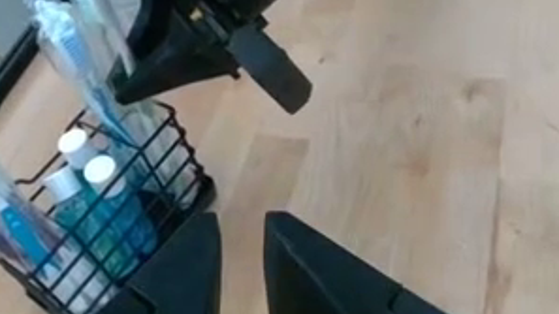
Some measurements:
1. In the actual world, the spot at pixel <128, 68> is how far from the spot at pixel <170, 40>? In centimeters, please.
Approximately 3.5cm.
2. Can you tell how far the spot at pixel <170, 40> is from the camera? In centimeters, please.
Approximately 36.7cm.
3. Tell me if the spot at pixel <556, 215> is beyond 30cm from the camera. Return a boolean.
True
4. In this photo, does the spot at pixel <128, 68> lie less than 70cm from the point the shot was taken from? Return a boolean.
True
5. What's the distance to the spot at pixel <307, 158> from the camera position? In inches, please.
Approximately 19.6in.
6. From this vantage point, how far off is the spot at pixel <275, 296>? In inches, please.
Approximately 3.9in.
